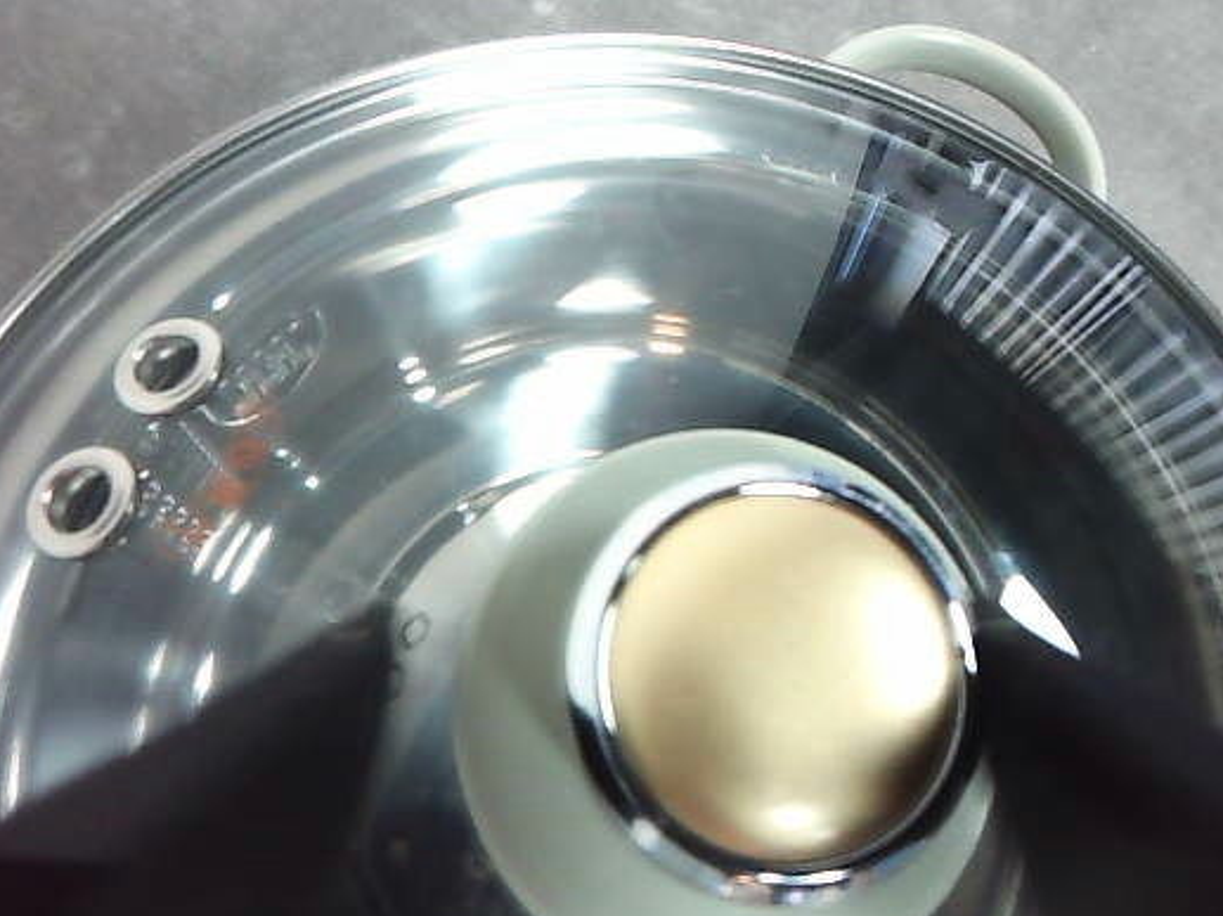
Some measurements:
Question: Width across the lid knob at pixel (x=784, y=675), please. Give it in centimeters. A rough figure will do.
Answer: Approximately 4 cm.

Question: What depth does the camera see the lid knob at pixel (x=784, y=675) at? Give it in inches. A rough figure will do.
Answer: Approximately 4 in.

